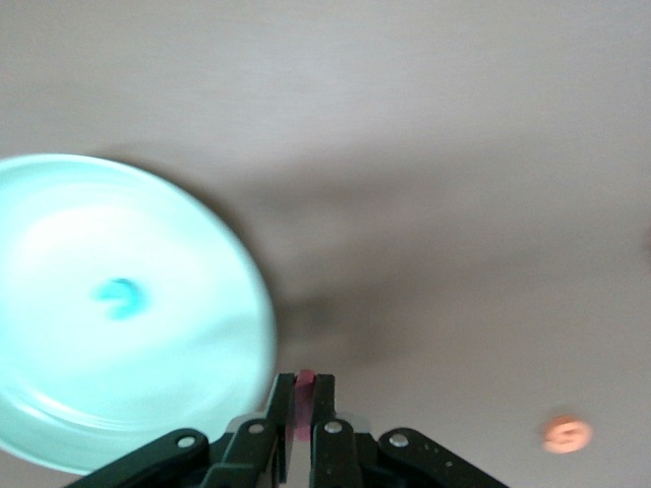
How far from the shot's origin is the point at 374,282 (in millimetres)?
244

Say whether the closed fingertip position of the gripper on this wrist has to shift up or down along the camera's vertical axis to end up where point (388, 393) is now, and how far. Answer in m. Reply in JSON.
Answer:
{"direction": "down", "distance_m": 0.036}

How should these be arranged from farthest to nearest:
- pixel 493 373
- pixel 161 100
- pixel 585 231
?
pixel 493 373 → pixel 585 231 → pixel 161 100

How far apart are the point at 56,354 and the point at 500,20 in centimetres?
32.1

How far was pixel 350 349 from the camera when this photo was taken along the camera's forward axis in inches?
10.04

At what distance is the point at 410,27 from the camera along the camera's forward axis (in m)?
0.207

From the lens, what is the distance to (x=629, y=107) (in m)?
0.222

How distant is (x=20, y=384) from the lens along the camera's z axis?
0.792 ft

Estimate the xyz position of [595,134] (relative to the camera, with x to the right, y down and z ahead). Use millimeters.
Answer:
(154, -66, 225)

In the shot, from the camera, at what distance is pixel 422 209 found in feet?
0.764

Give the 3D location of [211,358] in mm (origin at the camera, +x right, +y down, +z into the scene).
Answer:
(-73, 68, 244)

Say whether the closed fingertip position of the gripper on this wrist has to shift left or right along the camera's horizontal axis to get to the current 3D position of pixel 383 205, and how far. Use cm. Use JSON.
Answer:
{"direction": "right", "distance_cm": 4.3}

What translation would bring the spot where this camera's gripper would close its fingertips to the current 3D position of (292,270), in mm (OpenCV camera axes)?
(-12, -49, 75)

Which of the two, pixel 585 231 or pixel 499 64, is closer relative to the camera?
pixel 499 64

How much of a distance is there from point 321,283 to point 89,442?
181mm

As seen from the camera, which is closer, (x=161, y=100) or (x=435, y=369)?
(x=161, y=100)

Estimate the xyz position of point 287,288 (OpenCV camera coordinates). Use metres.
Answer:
(-0.025, 0.024, 0.242)

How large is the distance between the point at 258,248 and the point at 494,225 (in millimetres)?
142

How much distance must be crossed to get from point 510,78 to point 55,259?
10.90 inches

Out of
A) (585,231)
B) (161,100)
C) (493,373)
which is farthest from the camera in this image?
(493,373)

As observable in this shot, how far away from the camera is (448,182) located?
0.229 metres

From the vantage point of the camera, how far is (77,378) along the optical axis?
0.246m

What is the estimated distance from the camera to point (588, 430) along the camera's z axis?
0.280m

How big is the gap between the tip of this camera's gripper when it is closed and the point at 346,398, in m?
0.110

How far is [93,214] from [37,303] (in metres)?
0.068

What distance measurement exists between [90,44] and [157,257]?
0.117m

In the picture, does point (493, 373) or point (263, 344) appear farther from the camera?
point (493, 373)
